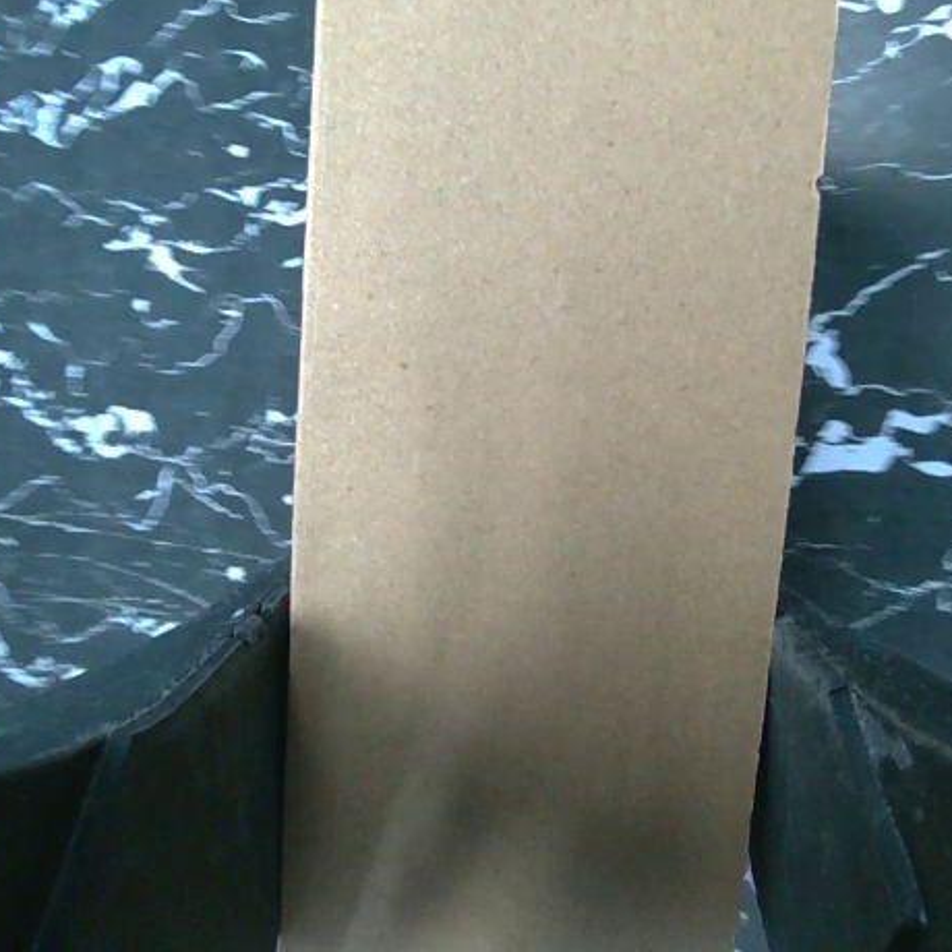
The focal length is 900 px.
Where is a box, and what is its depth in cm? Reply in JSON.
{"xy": [553, 435], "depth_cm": 11.5}
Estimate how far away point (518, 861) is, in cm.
12.2
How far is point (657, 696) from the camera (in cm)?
11.7
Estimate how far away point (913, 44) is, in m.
0.274
